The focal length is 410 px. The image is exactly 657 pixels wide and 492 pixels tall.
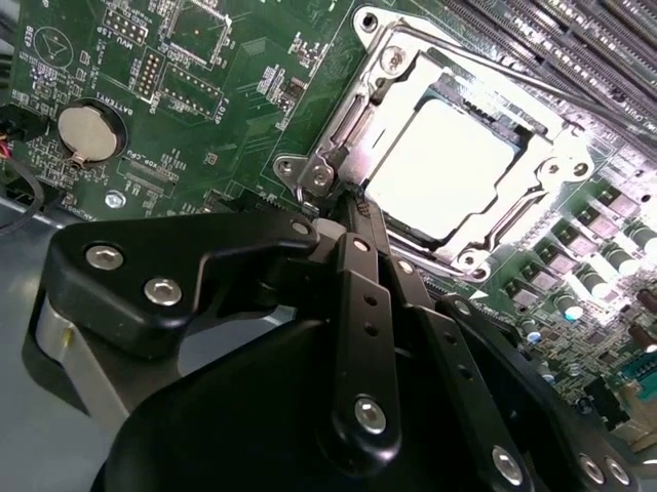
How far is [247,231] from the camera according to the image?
0.10 m

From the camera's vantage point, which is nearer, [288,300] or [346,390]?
[346,390]

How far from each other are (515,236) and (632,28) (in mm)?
77

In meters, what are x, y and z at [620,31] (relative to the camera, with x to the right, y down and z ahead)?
(0.091, -0.066, 0.125)

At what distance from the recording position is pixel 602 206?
15.6cm

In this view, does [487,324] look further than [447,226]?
No

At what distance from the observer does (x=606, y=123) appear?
141 mm

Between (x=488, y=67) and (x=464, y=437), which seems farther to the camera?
(x=488, y=67)

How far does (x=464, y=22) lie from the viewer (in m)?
0.12

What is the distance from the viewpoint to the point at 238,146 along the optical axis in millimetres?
149

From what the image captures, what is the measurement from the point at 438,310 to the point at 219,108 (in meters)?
0.10

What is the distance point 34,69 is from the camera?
0.14 meters

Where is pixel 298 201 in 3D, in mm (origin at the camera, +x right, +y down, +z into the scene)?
(-11, -16, 159)

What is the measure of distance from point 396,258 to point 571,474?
0.07 m

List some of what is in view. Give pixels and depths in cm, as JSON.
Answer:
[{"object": "round silver coin battery", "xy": [83, 132], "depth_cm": 14.1}]

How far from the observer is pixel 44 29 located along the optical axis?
0.13 metres

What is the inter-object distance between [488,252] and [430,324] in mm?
81

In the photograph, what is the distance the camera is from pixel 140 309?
0.07m
